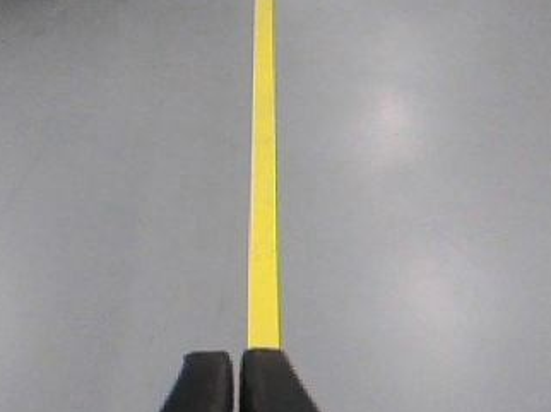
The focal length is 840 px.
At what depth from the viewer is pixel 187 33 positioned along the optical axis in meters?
2.435

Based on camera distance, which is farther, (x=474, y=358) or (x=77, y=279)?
(x=77, y=279)

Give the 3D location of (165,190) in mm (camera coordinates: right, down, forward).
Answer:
(-242, -33, 1837)

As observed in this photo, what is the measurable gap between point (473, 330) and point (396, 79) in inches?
35.13

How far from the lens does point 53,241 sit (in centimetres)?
170.0

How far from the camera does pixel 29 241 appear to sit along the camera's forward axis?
170.1cm

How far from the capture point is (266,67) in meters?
2.273

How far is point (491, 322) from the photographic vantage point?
1516 millimetres

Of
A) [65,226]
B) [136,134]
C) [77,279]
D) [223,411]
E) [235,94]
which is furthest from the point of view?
[235,94]

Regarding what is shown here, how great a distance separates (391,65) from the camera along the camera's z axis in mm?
2260

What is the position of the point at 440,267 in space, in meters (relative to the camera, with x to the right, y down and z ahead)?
(0.314, 0.118, 1.630)

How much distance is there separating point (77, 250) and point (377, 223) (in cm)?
61.0

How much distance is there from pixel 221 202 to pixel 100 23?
0.986 metres

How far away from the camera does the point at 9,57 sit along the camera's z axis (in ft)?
7.684

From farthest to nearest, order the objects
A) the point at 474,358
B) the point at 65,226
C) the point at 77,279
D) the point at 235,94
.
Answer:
the point at 235,94 > the point at 65,226 > the point at 77,279 > the point at 474,358

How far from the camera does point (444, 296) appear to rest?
1.567 meters

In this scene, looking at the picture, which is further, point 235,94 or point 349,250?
point 235,94

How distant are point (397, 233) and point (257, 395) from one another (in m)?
1.630

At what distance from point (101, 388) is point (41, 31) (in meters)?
1.405

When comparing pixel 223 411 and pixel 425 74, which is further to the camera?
pixel 425 74

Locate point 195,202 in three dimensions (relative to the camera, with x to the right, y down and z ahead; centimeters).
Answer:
(-17.0, -0.7, 179.7)

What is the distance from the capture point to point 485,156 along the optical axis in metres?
1.920

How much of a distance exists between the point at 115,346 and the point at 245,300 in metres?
0.253
